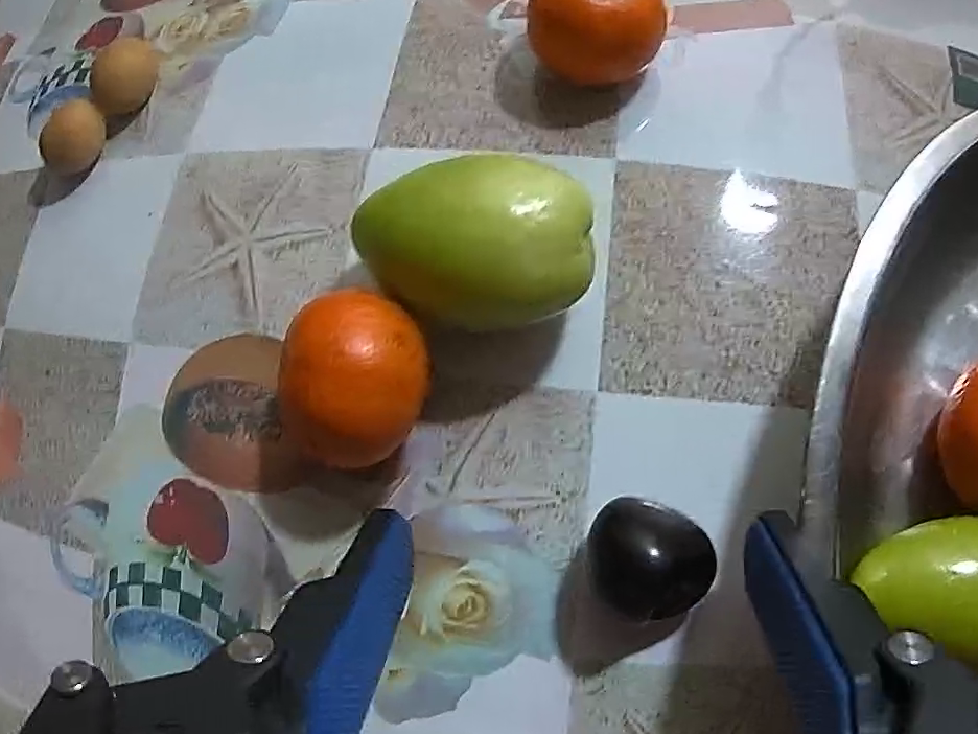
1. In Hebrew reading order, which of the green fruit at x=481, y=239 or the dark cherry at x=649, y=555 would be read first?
the dark cherry
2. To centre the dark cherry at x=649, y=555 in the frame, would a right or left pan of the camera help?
right
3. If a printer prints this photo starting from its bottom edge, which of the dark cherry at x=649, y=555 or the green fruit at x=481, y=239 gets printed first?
the dark cherry
